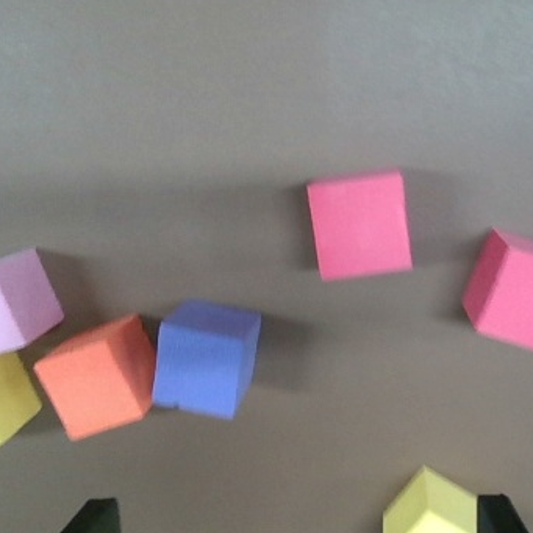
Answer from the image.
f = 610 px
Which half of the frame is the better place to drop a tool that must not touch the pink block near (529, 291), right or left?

left

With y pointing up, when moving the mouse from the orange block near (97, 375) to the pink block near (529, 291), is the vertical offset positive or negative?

positive

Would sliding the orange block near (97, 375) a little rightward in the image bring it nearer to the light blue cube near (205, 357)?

yes

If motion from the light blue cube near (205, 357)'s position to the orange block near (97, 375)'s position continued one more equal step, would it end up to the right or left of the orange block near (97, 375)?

left

